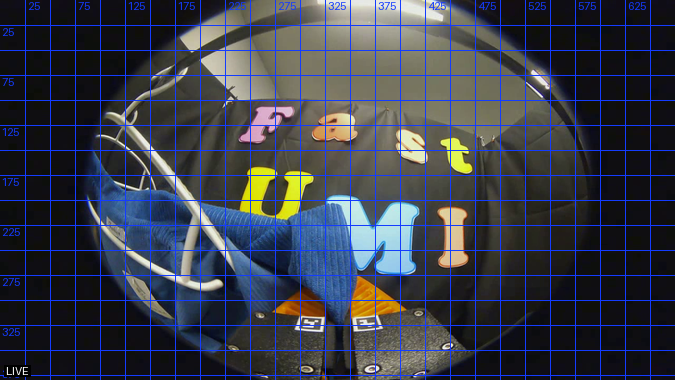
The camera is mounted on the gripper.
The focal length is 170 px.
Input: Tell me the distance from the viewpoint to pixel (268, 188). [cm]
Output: 63.2 centimeters
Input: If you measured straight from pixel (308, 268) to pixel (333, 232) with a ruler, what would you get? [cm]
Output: 3.9 centimeters
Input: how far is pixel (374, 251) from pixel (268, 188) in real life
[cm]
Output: 48.4 centimeters
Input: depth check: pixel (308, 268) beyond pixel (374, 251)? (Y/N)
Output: N
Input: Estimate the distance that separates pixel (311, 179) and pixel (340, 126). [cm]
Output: 35.6 centimeters
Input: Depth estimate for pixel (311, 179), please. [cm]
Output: 65.7 centimeters
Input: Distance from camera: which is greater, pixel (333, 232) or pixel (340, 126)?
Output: pixel (340, 126)
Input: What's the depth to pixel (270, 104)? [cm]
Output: 85.5 centimeters
